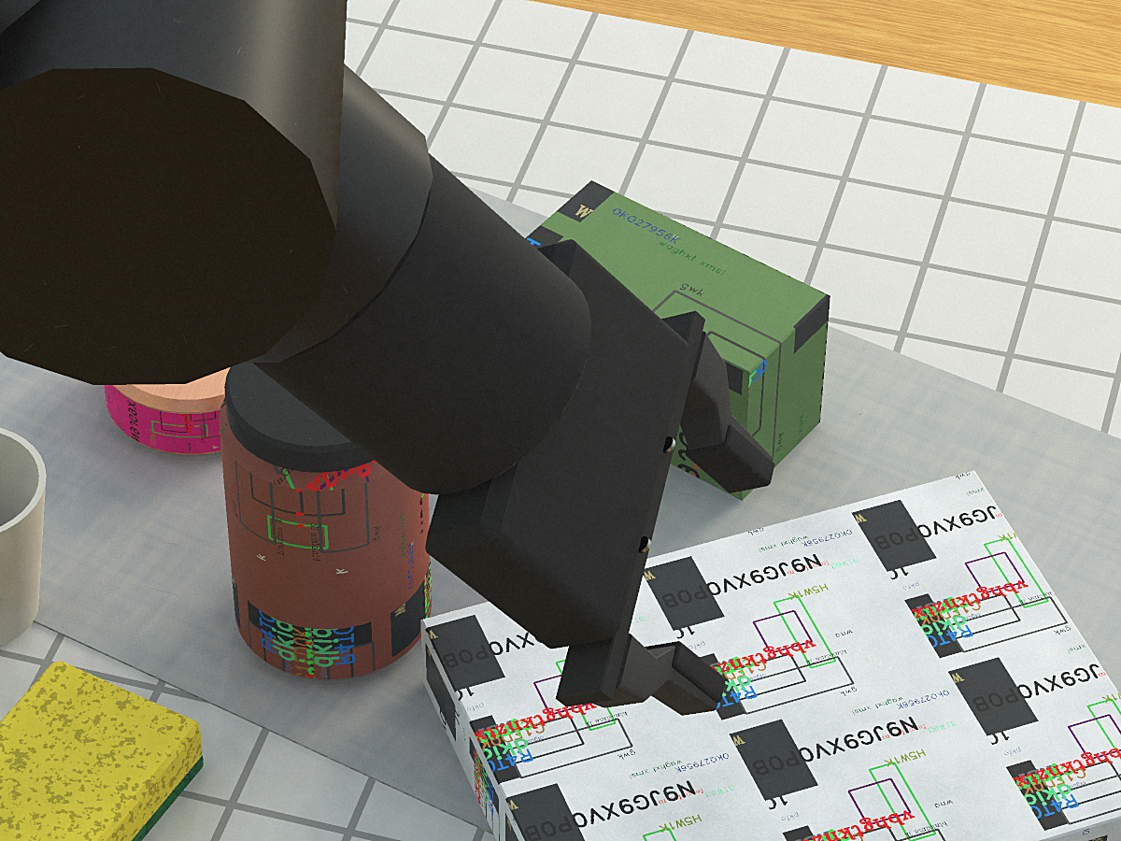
Q: camera to the jar near x=317, y=538 distance pls
A rough figure will do. Tell me briefly.
A: Depth: 1.4 meters.
Q: Given the surface at x=1107, y=478 and the surface at x=419, y=280, return the one farther from the camera. Answer in a sentence.
A: It's the surface at x=1107, y=478.
Q: Report the depth value at the surface at x=65, y=831. A rough figure will do. Tell me briefly.
A: Around 1.4 meters.
